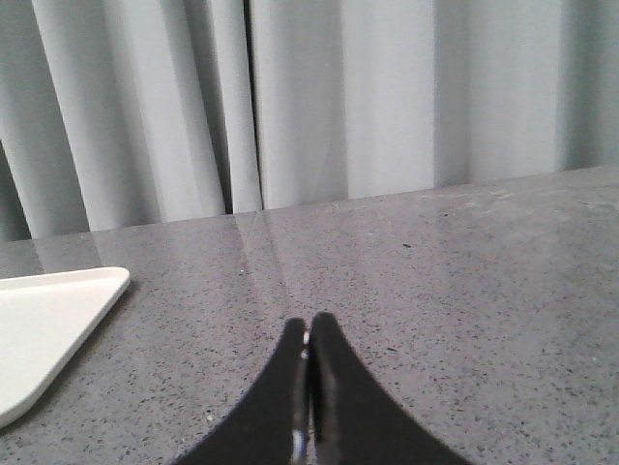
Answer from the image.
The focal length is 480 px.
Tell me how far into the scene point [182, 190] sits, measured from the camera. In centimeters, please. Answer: About 65.2 centimeters
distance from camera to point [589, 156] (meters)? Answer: About 0.673 meters
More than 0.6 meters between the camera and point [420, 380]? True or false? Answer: False
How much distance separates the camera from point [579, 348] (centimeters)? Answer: About 28.9 centimeters
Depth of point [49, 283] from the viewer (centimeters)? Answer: About 47.3 centimeters
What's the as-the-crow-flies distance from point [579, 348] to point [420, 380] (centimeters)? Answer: About 10.0 centimeters
